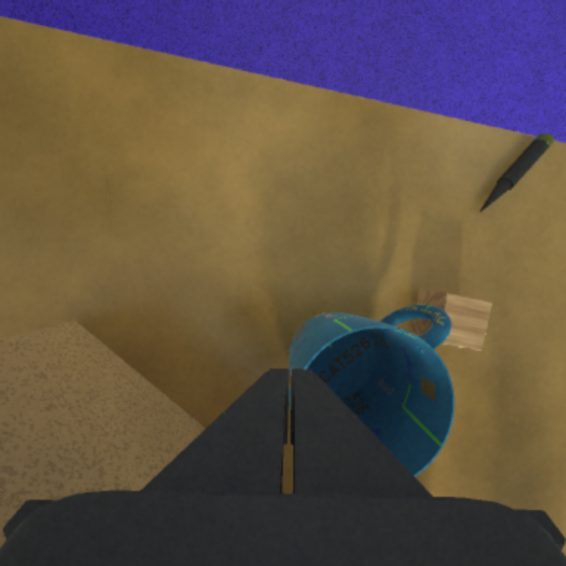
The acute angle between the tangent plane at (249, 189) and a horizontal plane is 0 deg.
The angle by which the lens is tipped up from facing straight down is 5 deg.
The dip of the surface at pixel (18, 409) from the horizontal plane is 90 deg.
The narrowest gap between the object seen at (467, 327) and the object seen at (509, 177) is 7.5 centimetres.
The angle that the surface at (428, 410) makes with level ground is 87 deg.
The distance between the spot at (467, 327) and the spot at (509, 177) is 13.4 centimetres.
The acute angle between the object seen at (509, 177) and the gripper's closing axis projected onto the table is 49 deg.
